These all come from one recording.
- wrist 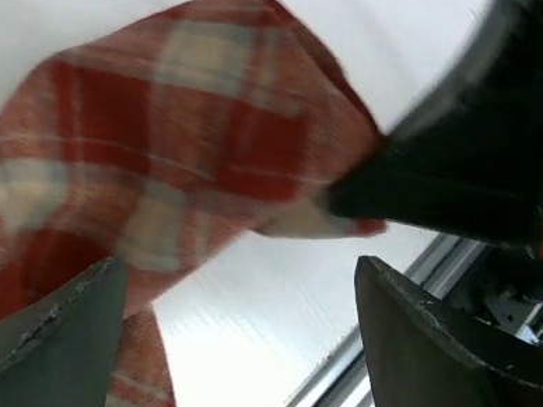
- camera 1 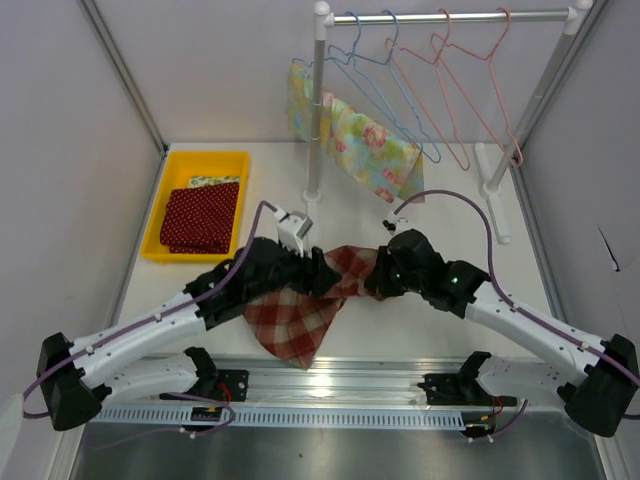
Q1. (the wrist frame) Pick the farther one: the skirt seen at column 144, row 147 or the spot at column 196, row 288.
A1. The spot at column 196, row 288

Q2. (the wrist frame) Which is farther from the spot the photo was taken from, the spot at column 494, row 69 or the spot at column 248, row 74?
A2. The spot at column 248, row 74

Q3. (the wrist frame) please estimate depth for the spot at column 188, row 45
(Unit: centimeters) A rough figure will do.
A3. 25 cm

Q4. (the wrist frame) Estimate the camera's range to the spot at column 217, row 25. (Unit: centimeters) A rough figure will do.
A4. 25 cm

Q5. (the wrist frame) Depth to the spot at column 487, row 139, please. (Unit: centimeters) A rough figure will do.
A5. 20 cm

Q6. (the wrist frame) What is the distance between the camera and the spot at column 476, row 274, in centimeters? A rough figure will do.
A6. 49 cm

